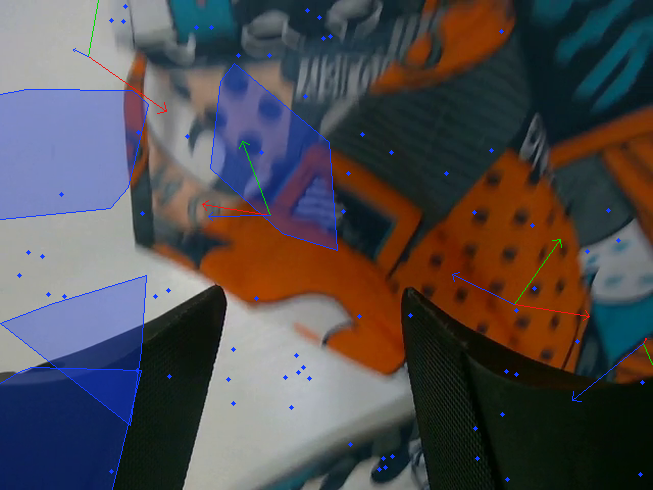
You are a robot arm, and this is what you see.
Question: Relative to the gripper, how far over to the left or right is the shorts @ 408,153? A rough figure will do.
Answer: 46 millimetres to the right.

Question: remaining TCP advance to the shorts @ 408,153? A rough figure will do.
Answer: Something like 84 millimetres.

